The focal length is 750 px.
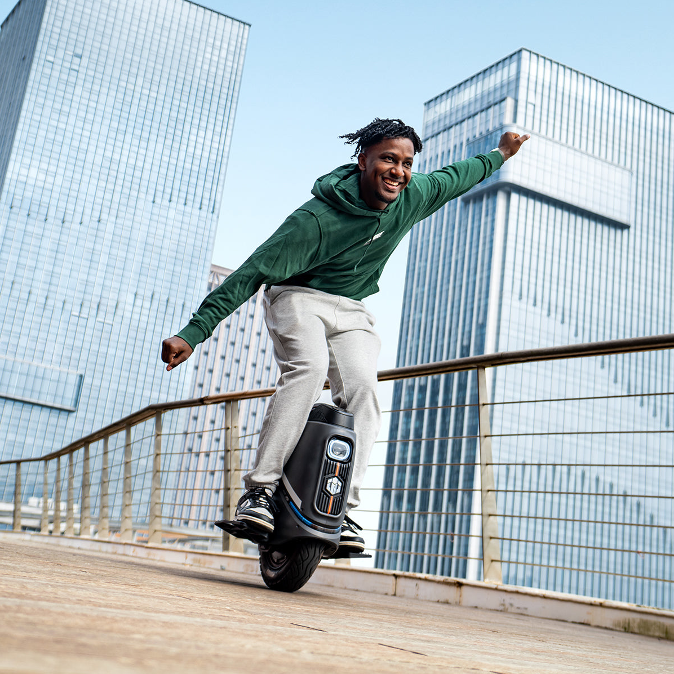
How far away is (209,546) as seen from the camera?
49.5 meters

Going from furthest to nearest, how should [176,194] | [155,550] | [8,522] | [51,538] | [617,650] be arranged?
1. [176,194]
2. [8,522]
3. [51,538]
4. [155,550]
5. [617,650]

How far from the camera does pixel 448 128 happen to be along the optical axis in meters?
66.3

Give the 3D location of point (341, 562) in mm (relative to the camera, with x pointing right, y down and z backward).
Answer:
(19, 1007, -3333)

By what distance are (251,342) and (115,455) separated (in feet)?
56.9

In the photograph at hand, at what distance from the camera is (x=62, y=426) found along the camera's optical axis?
160 ft

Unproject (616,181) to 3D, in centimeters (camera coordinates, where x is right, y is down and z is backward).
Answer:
(2363, -1314, -6305)

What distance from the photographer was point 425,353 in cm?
5950

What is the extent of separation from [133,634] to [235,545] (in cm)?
341

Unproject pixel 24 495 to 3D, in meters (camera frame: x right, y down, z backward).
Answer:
(-19.13, 9.68, -45.63)

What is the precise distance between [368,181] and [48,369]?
4886cm

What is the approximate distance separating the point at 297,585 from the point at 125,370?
49.3m

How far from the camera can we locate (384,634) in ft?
3.29

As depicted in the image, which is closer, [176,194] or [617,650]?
[617,650]

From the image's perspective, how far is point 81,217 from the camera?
50494mm

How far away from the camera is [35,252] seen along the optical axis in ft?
160

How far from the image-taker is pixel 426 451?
51443 millimetres

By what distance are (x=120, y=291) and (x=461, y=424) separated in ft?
80.3

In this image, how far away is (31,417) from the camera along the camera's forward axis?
1897 inches

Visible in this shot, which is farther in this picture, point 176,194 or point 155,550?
point 176,194

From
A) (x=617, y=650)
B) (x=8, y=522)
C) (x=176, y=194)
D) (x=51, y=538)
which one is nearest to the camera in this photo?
(x=617, y=650)

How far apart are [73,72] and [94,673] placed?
193 feet

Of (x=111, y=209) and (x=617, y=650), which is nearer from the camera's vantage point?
(x=617, y=650)
